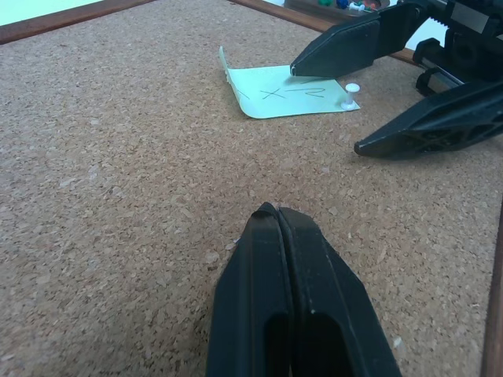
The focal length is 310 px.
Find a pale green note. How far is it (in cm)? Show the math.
Pixel: (268, 92)
Edge pixels: (227, 79), (339, 111)
Size in pixels = √((339 − 227)² + (111 − 79)²) = 116 px
Real size ≈ 6.1 cm
Distance = focal length × real size ÷ size in pixels = 310 × 6.1 ÷ 116 = 16.3 cm
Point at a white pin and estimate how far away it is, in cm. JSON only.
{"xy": [348, 105], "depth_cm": 16.3}
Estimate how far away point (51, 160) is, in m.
0.12
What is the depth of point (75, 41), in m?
0.18
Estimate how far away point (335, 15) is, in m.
0.27
